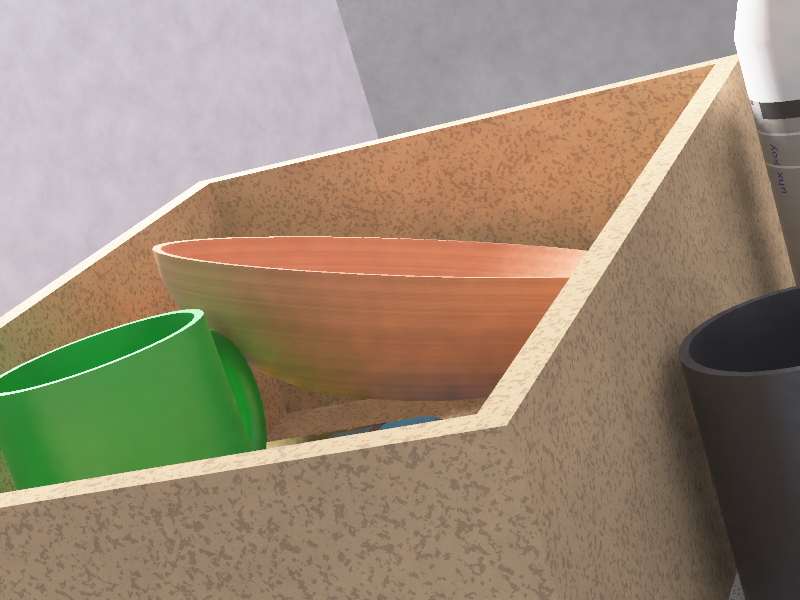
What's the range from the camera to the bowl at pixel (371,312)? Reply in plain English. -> 57.8 cm from the camera.
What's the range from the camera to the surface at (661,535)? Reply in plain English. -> 48.4 cm from the camera.
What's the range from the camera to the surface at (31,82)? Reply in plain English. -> 360.2 cm from the camera.
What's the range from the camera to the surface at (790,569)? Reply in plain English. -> 49.8 cm from the camera.
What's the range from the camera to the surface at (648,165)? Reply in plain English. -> 58.3 cm from the camera.
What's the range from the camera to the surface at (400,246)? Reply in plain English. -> 75.6 cm from the camera.
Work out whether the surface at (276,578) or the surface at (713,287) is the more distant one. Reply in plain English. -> The surface at (713,287), I'd say.
